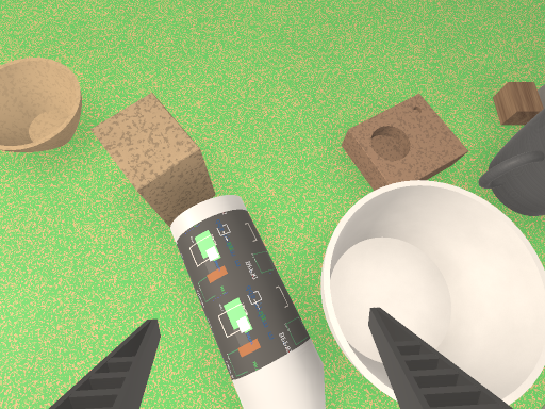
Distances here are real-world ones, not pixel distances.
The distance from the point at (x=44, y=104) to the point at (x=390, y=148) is 0.380 m.
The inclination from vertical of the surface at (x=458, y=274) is 13°.
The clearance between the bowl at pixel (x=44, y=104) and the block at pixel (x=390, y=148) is 0.267 m.
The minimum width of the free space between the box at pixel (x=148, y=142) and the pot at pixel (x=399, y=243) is 0.120 m.
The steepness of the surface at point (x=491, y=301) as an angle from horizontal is 79°.
